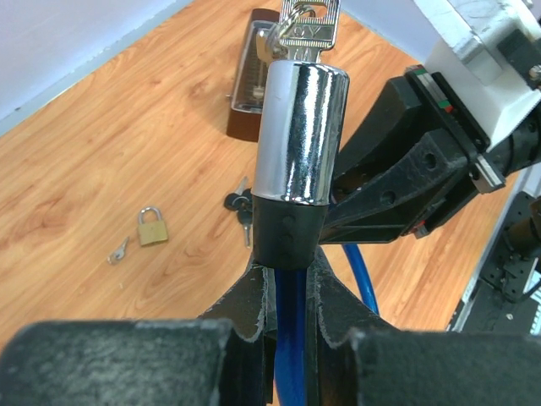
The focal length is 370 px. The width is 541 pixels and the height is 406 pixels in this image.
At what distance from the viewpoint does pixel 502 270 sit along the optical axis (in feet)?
1.846

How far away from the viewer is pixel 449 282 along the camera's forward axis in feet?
1.817

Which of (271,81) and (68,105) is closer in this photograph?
(271,81)

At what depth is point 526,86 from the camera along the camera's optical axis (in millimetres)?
145

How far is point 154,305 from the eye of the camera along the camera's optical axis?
19.62 inches

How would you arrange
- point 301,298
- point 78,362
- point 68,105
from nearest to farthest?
point 78,362
point 301,298
point 68,105

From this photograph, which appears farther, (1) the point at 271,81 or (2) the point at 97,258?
(2) the point at 97,258

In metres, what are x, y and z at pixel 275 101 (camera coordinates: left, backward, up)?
(-0.001, -0.104, 0.029)

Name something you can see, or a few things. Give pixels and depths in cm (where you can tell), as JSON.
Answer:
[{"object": "blue cable", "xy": [291, 339]}, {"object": "silver key", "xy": [310, 29], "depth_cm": 10.7}, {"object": "small brass padlock", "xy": [153, 228], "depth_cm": 53.0}]

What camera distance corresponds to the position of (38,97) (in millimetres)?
609

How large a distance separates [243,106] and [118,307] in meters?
0.331

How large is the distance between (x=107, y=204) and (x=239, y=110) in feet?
0.778

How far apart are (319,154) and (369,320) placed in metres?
0.051

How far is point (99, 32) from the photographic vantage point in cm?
63.9

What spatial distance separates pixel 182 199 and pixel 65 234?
163 millimetres

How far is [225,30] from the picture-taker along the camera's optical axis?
710mm

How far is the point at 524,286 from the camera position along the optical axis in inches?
21.88

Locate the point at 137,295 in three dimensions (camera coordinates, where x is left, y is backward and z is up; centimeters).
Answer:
(17.8, -50.2, -12.4)
